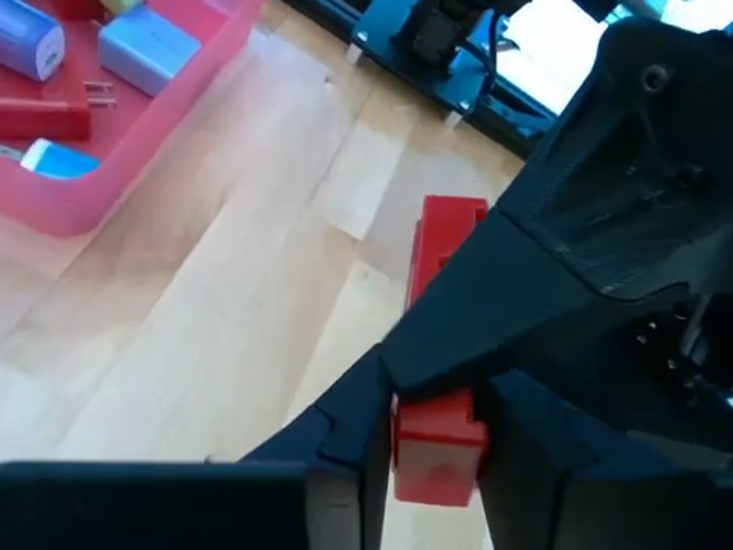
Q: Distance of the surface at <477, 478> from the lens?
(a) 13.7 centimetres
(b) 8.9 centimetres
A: b
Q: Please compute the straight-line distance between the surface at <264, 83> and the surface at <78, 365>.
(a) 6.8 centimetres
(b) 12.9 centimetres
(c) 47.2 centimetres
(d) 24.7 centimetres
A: d
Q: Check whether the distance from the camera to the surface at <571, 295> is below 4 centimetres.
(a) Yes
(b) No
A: b
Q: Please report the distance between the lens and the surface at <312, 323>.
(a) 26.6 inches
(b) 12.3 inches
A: b
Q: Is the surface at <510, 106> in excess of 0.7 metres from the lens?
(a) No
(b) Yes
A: a
